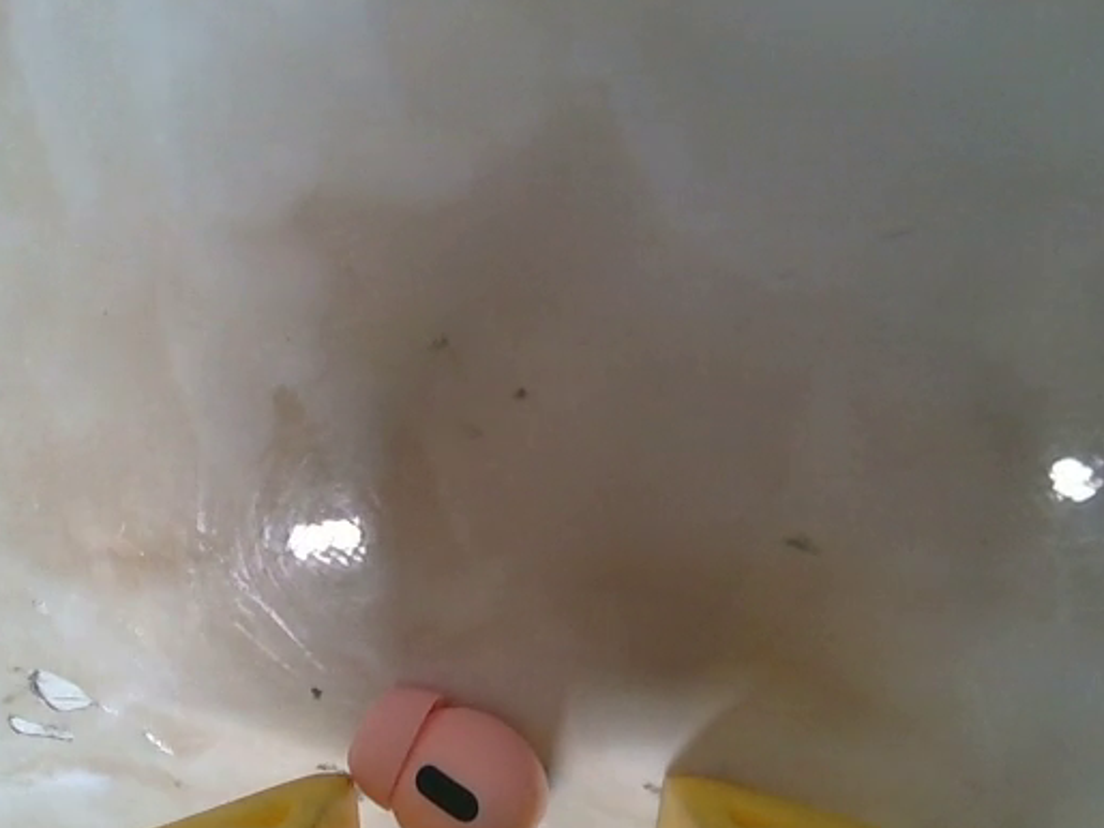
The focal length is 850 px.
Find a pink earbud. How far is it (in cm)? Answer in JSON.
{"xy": [449, 766], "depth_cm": 8.5}
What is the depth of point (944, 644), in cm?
7.2
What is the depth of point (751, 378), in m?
0.066
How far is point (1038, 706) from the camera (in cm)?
7.2
